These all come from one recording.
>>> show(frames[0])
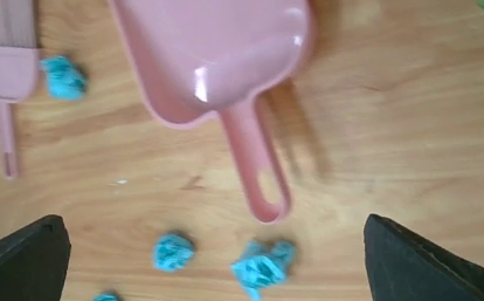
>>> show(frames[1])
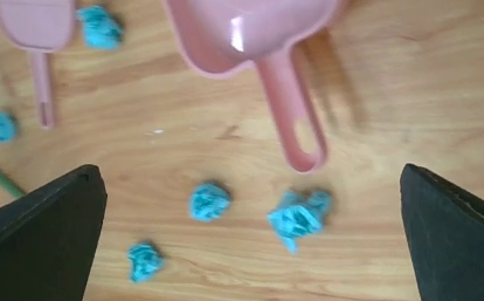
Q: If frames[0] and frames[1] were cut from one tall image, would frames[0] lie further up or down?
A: up
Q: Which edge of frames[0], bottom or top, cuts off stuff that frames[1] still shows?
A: bottom
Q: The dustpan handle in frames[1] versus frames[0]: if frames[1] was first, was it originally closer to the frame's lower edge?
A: no
